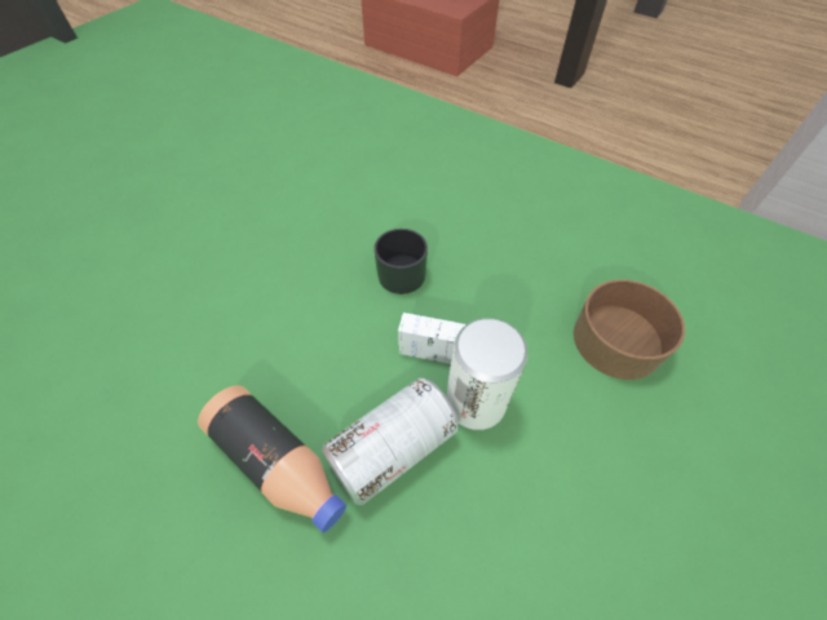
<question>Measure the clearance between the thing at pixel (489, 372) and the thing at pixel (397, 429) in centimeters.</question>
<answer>1</answer>
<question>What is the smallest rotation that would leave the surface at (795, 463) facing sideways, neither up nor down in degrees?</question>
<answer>90</answer>
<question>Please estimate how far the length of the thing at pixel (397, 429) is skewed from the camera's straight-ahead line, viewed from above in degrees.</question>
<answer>52</answer>
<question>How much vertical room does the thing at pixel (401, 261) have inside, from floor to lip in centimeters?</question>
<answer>5</answer>
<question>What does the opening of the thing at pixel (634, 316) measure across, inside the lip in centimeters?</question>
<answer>10</answer>
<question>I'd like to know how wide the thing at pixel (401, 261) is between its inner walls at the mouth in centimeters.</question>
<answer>6</answer>
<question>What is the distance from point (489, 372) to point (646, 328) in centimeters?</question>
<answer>28</answer>
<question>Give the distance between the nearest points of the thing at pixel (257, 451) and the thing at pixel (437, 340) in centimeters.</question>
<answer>15</answer>
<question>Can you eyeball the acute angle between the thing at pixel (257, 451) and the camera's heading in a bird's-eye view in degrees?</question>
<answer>50</answer>
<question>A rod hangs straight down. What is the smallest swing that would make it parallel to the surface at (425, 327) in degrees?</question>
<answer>89</answer>
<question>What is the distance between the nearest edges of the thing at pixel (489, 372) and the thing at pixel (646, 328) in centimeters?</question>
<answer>11</answer>
